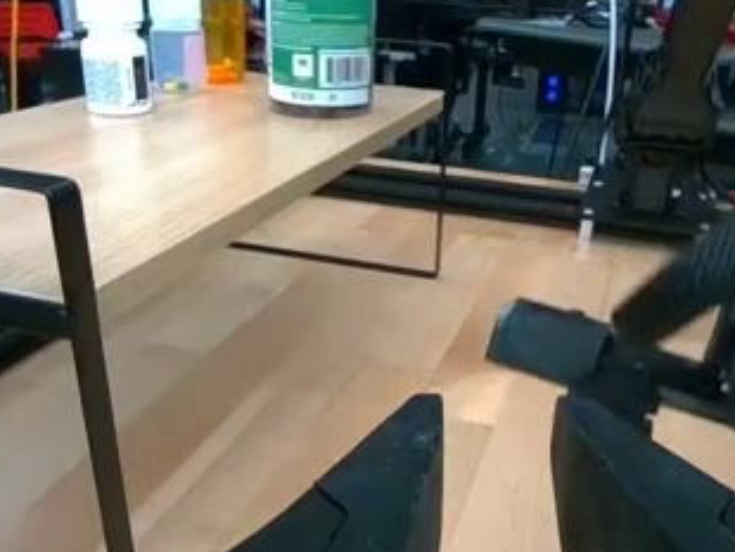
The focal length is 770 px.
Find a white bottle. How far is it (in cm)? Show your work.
Position in the image: (110, 5)
Edge pixels: (80, 52), (146, 46)
Size in pixels = sqrt((146 - 80)^2 + (52 - 46)^2) = 66 px
Physical size ≈ 3.7 cm
Distance from the camera = focal length * physical size / size in pixels = 770 * 3.7 / 66 = 43.2 cm
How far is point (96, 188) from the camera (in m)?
0.321
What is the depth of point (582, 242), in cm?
74.9
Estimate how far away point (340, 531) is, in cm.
6.6
